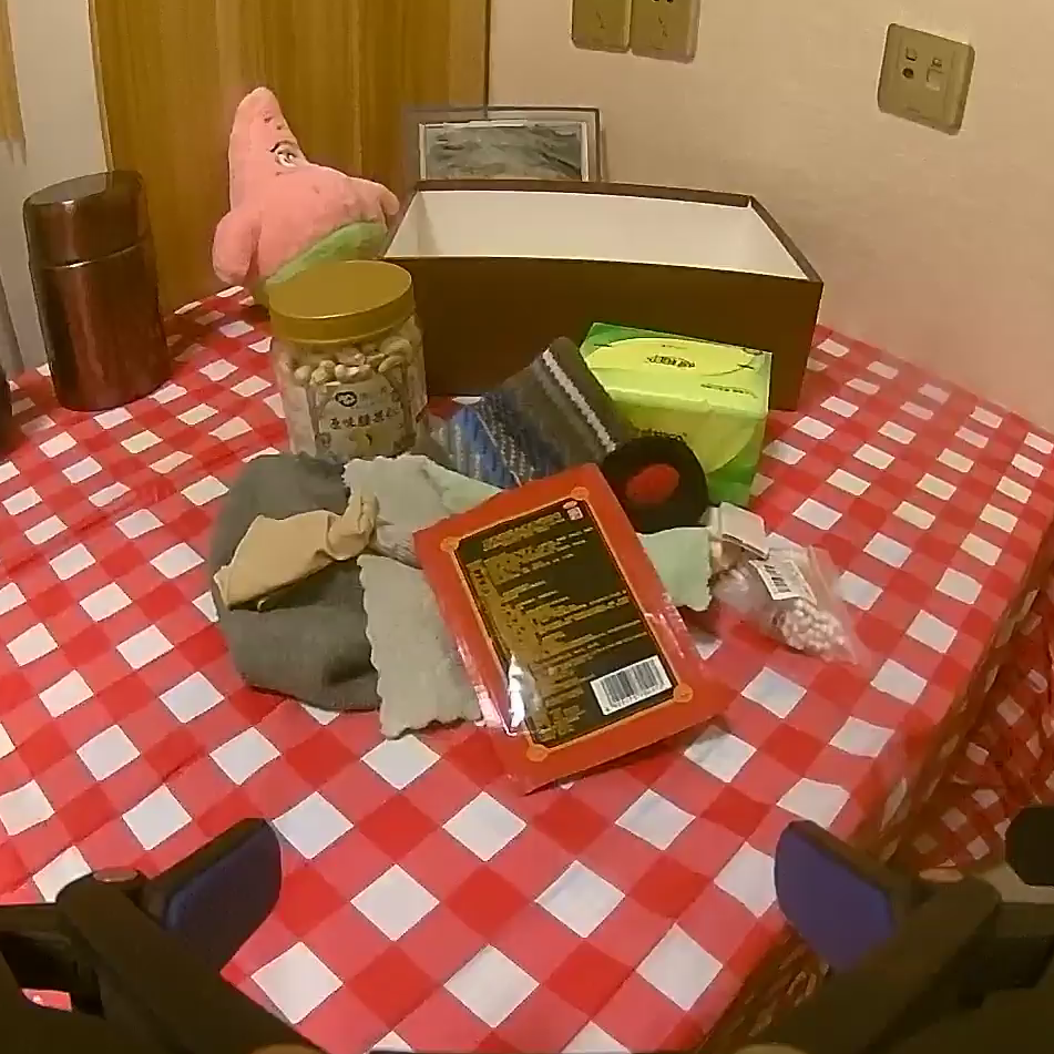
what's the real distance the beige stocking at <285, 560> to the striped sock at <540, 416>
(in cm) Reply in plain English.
A straight line from the beige stocking at <285, 560> to the striped sock at <540, 416> would be 18.4 centimeters long.
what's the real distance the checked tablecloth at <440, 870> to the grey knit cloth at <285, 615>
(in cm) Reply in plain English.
A straight line from the checked tablecloth at <440, 870> to the grey knit cloth at <285, 615> would be 16.8 centimeters long.
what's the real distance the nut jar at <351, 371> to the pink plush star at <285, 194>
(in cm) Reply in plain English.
A straight line from the nut jar at <351, 371> to the pink plush star at <285, 194> would be 34.8 centimeters long.
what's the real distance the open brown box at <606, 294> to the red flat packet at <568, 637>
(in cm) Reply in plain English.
A straight line from the open brown box at <606, 294> to the red flat packet at <568, 637> would be 30.5 centimeters long.
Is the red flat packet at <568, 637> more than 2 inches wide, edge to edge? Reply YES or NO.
YES
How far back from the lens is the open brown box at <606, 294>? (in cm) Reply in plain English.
The range from the camera to the open brown box at <606, 294> is 57.8 centimeters.
